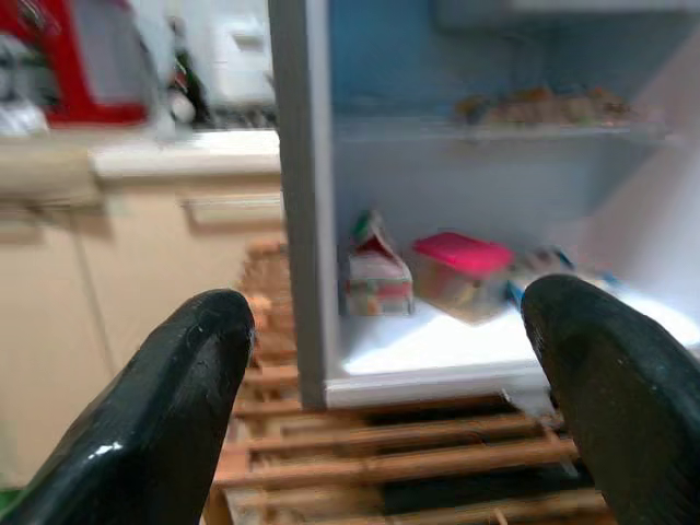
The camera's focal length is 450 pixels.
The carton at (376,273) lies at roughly 0.455 m from the camera.
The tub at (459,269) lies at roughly 0.456 m from the camera.
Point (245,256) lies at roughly 0.805 m from the camera.
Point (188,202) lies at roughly 0.760 m from the camera.
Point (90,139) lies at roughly 0.824 m from the camera.
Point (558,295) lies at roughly 0.089 m from the camera.
